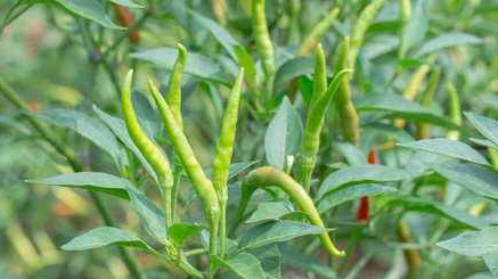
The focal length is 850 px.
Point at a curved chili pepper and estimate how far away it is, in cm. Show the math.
Location: (316, 117)
Endpoints: (304, 188), (320, 44)
Apparent span = √((320 − 304)² + (188 − 44)²) = 145 px
Actual span ≈ 5.9 cm
Distance from the camera = focal length × actual span / apparent span = 850 × 5.9 / 145 = 34.6 cm
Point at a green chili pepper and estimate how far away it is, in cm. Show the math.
Location: (225, 156)
Endpoints: (220, 254), (241, 70)
Apparent span = √((241 − 220)² + (254 − 70)²) = 185 px
Actual span ≈ 7.0 cm
Distance from the camera = focal length × actual span / apparent span = 850 × 7.0 / 185 = 32.2 cm
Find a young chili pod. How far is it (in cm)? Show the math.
Location: (139, 133)
Endpoints: (122, 84), (161, 175)
Apparent span = √((161 − 122)² + (175 − 84)²) = 99 px
Actual span ≈ 3.8 cm
Distance from the camera = focal length × actual span / apparent span = 850 × 3.8 / 99 = 32.6 cm
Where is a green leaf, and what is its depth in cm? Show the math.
Location: (91, 182)
Endpoints: (26, 180), (138, 190)
Apparent span = √((138 − 26)² + (190 − 180)²) = 112 px
Actual span ≈ 4.4 cm
Distance from the camera = focal length × actual span / apparent span = 850 × 4.4 / 112 = 33.4 cm
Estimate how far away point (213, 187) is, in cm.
33.3
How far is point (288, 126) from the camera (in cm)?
39.5
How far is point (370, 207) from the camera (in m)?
0.428
